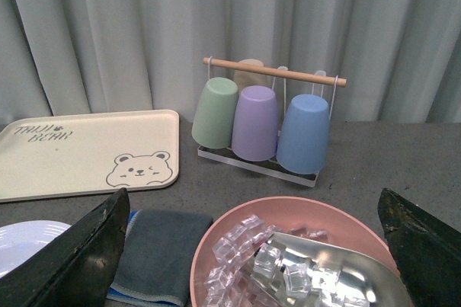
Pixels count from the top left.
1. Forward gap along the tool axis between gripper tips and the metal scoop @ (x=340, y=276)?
4 inches in the pointing direction.
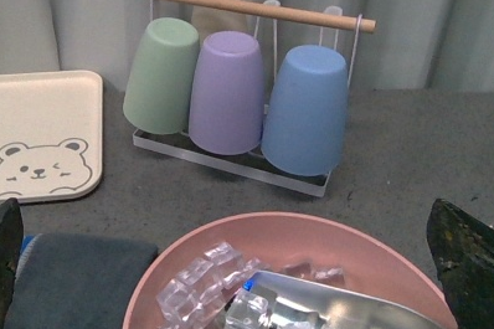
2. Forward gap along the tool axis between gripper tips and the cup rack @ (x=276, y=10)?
16 inches in the pointing direction.
